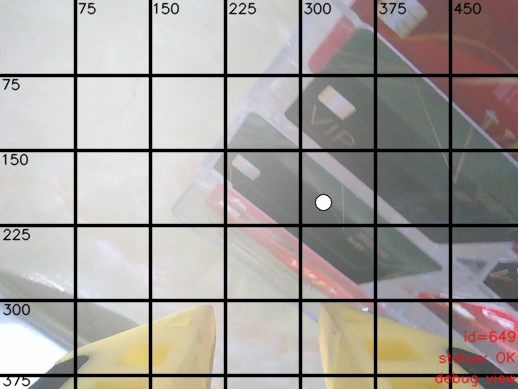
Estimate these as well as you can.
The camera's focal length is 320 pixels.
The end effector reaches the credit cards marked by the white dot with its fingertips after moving 2.1 centimeters right, 2.1 centimeters up and 3.4 centimeters forward.
